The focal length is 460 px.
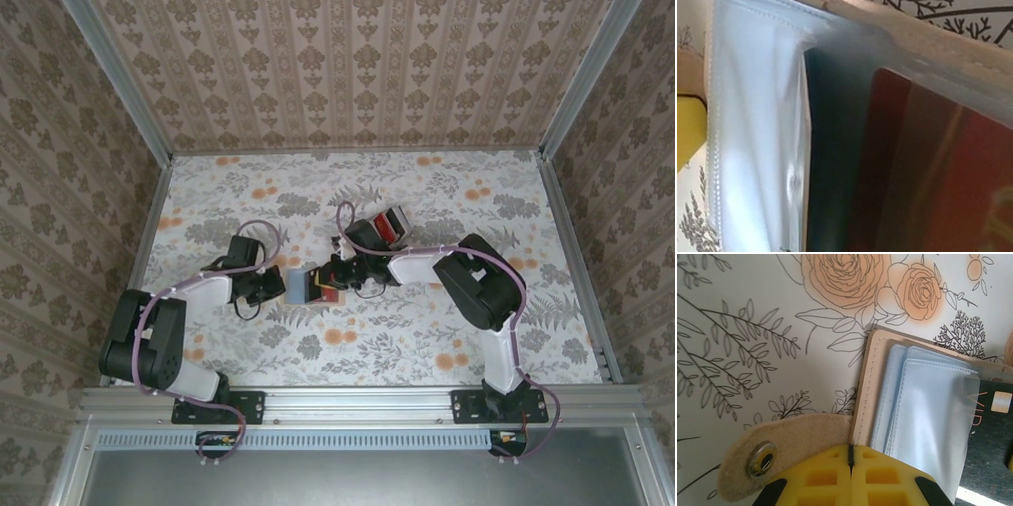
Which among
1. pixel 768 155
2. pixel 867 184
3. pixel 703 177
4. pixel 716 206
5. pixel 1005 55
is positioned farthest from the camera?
pixel 703 177

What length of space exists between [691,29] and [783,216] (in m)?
0.085

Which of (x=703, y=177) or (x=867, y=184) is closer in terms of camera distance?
(x=867, y=184)

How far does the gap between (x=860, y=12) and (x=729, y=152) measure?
0.248ft

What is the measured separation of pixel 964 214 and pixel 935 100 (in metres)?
0.022

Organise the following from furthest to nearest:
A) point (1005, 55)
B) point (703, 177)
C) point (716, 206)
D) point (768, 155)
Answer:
point (703, 177), point (716, 206), point (768, 155), point (1005, 55)

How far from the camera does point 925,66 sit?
3.51 inches

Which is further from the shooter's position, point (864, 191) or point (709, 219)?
point (709, 219)

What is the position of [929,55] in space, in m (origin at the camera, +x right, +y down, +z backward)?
(0.016, -0.013, -0.089)

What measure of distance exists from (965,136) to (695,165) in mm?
142

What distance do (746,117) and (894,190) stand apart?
58mm

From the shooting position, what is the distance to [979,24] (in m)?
0.084

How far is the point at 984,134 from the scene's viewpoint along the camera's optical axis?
8.3cm

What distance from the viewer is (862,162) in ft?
0.351

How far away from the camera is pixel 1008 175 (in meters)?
0.081

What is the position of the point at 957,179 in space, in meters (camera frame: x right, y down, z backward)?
(0.021, 0.010, -0.089)

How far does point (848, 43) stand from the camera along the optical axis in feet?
0.335

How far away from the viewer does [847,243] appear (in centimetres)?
11.8

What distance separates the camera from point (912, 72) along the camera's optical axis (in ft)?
0.300

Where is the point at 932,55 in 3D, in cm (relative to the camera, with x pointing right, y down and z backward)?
(1.6, -1.3, -8.8)

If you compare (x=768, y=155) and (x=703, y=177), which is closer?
(x=768, y=155)

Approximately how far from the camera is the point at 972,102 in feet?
0.274

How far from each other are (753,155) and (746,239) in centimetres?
3.5
